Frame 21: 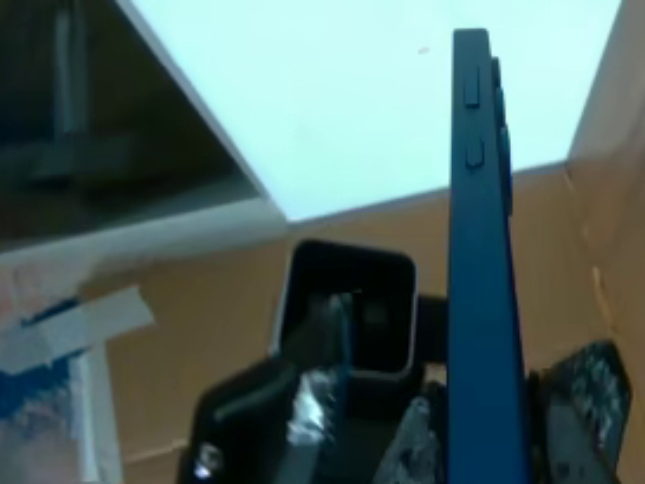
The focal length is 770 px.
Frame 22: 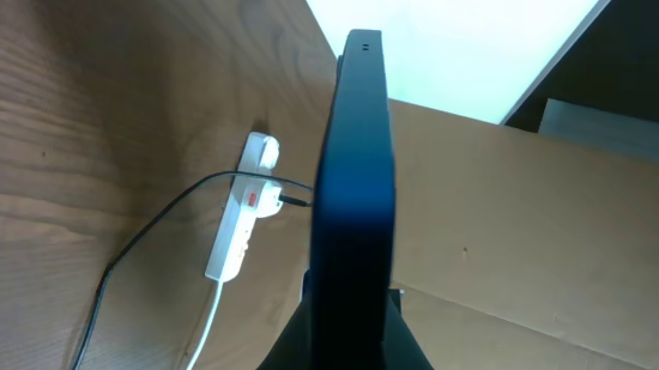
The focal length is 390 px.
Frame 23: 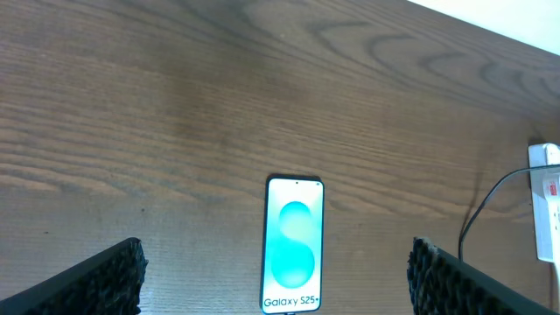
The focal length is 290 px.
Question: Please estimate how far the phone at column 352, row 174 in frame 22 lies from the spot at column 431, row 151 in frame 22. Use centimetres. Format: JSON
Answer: {"answer_cm": 86.2}

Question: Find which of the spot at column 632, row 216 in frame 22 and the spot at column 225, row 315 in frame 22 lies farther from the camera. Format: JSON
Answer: {"answer": "spot at column 632, row 216 in frame 22"}

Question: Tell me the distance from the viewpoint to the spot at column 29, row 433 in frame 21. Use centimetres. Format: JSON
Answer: {"answer_cm": 88.2}

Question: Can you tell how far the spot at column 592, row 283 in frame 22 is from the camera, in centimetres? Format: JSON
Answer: {"answer_cm": 76.5}

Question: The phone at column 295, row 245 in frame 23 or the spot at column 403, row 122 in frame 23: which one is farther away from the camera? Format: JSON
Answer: {"answer": "spot at column 403, row 122 in frame 23"}

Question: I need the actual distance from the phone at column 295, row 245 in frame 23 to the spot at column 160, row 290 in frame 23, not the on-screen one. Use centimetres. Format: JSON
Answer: {"answer_cm": 15.4}

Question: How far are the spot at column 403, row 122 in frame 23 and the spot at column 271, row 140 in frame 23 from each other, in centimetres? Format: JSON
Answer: {"answer_cm": 21.3}

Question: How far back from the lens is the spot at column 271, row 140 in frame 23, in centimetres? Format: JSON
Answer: {"answer_cm": 35.7}

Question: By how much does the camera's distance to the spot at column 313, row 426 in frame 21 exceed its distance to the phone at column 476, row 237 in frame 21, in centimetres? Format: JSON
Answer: {"answer_cm": 3.3}

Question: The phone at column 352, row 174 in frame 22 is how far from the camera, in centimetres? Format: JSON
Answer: {"answer_cm": 6.1}

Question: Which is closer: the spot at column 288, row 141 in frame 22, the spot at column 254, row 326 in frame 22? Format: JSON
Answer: {"answer": "spot at column 288, row 141 in frame 22"}

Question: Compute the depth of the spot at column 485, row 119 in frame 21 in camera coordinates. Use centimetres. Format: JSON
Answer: {"answer_cm": 13.6}

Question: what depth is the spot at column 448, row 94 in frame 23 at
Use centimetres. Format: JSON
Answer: {"answer_cm": 47.0}

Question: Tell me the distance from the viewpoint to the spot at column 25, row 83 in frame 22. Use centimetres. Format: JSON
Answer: {"answer_cm": 24.2}

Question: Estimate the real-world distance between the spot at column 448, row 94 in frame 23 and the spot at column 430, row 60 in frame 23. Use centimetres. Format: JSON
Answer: {"answer_cm": 6.3}

